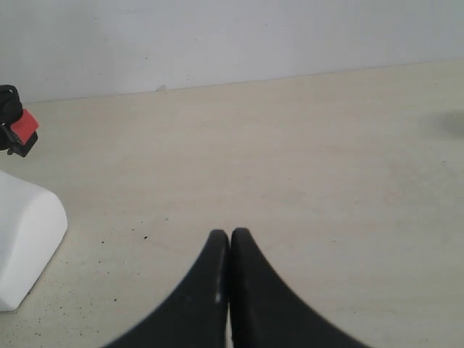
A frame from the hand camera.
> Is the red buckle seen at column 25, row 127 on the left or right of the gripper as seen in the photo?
left
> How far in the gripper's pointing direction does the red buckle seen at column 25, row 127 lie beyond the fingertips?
210 millimeters
